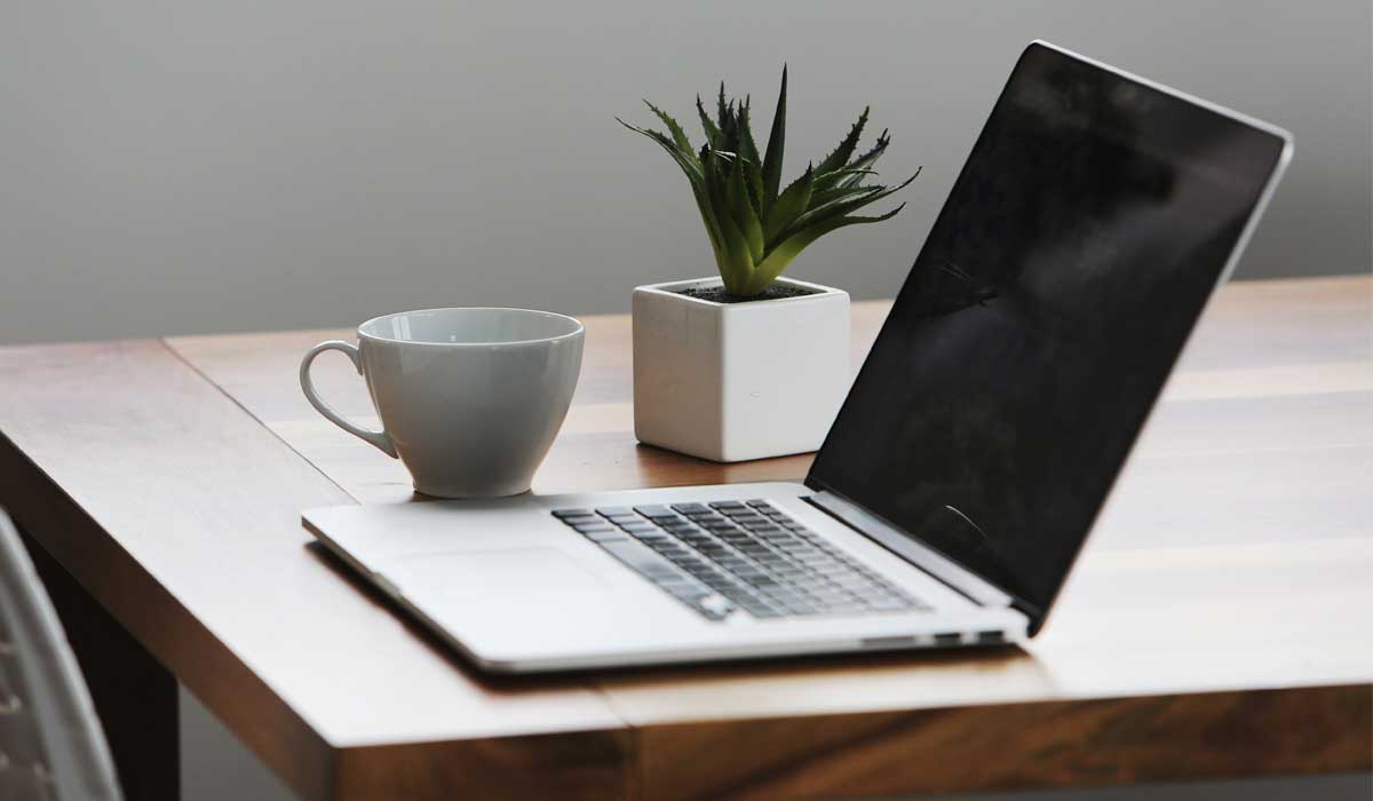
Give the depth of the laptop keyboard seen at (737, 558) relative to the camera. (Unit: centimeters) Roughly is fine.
Maybe 106 cm.
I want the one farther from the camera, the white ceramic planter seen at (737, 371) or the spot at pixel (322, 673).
That would be the white ceramic planter seen at (737, 371).
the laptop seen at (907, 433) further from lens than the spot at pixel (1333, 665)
yes
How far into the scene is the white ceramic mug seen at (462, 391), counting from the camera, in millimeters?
It's roughly 1179 mm from the lens.
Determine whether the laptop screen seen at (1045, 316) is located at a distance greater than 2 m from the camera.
no
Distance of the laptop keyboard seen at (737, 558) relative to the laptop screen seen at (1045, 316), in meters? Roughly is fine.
Best guess: 0.16 m.
